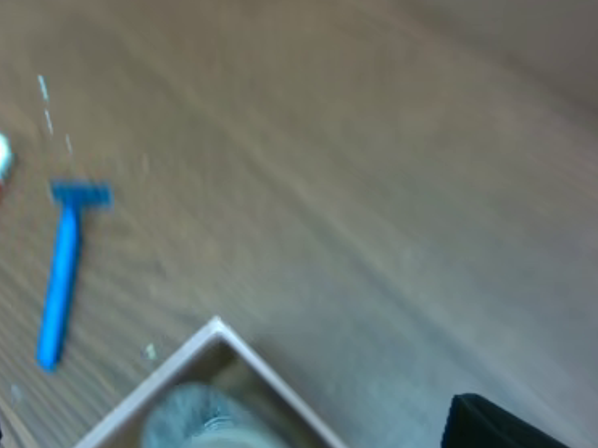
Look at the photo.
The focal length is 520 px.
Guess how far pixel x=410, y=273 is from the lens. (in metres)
approx. 0.314 m
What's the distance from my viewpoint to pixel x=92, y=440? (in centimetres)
approx. 27.1 cm
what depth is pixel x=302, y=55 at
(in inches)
approx. 14.4 in
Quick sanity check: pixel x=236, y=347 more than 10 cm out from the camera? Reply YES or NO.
YES
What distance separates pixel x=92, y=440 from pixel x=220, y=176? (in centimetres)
approx. 17.4 cm
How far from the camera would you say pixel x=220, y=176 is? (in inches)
approx. 13.1 in
